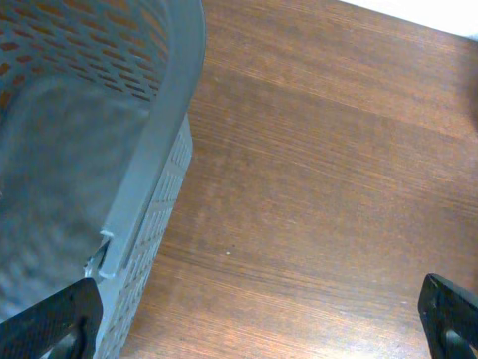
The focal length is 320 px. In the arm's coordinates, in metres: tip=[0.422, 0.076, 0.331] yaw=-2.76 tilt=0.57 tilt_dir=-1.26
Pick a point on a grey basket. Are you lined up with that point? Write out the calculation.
Grey basket: pixel (73, 71)
Going straight down, the gripper lands at: (250, 233)
Gap right in the image: about -0.220 m
Gap up in the image: about 0.196 m
Image right, in the arm's axes = (cos(yaw), sin(yaw)) = (cos(-2.76), sin(-2.76)) = (-0.928, -0.372)
Image up, in the arm's axes = (-sin(yaw), cos(yaw)) = (0.372, -0.928)
Move = gap right * image right + gap up * image up = -0.220 * (-0.928, -0.372) + 0.196 * (0.372, -0.928) = (0.277, -0.100) m
Goal = tip + move = (0.422, 0.076) + (0.277, -0.100) = (0.699, -0.024) m
Length of the move = sqrt(0.277^2 + (-0.100)^2) = 0.294 m
Lined up (within 0.02 m)? 0.294 >= 0.02, so no
